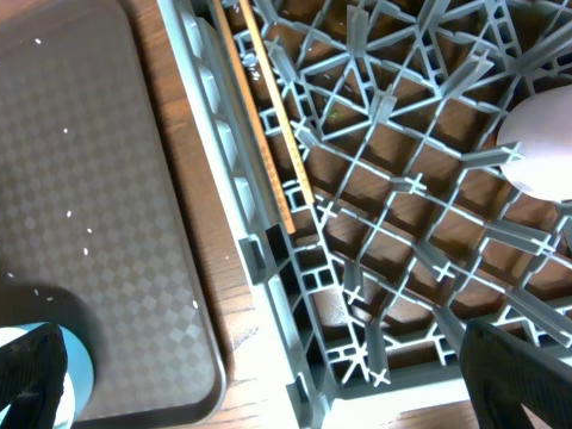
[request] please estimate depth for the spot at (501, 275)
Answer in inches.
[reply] approx. 12.0 in
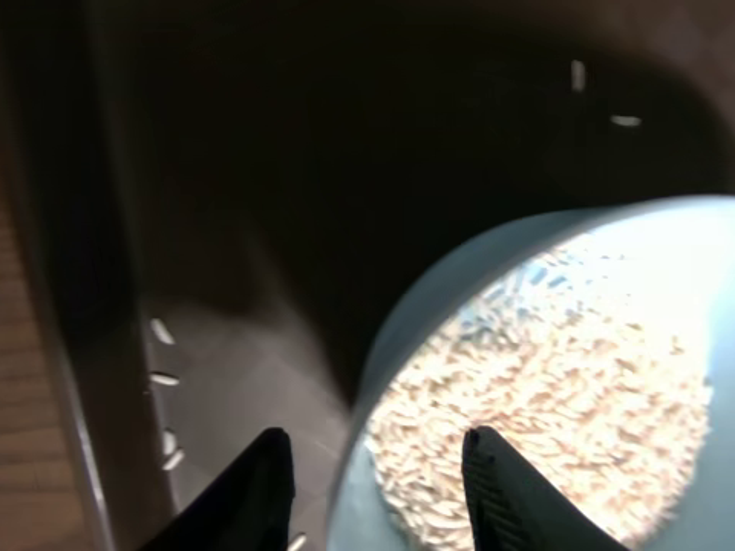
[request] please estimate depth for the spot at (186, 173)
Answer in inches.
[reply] approx. 4.3 in
